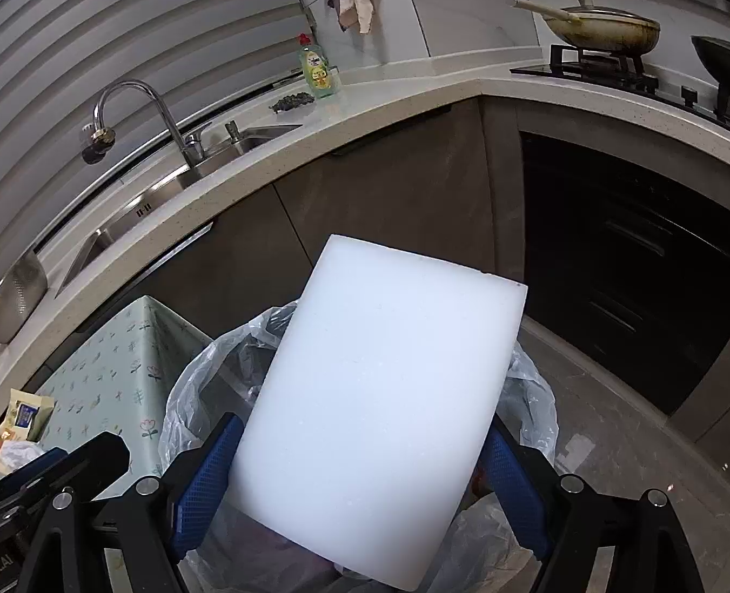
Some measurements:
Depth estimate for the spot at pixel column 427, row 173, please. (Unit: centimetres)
Close to 66.2 centimetres.

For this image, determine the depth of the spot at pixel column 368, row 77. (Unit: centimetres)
It's roughly 87.1 centimetres from the lens.

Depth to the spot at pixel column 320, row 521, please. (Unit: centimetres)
Approximately 8.0 centimetres.

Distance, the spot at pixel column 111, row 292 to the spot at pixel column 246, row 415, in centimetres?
~33.3 centimetres

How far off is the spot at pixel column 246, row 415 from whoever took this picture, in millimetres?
It's 255 millimetres away.

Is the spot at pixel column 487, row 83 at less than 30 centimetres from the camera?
no

